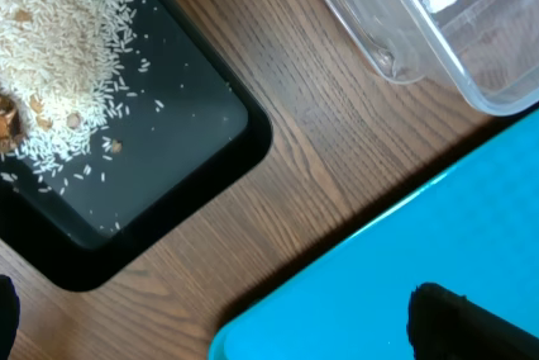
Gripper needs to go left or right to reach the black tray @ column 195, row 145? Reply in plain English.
To grasp the black tray @ column 195, row 145, the jaws have to slide left.
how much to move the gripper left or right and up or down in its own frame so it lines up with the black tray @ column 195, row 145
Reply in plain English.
To line the gripper up with the black tray @ column 195, row 145 in its own frame, it should move 1.5 cm left and 5.2 cm down.
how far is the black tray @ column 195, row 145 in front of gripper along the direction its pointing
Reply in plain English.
Ignoring sideways offset, the black tray @ column 195, row 145 is ahead of the fingertips along the gripper's pointing direction by 19.7 cm.
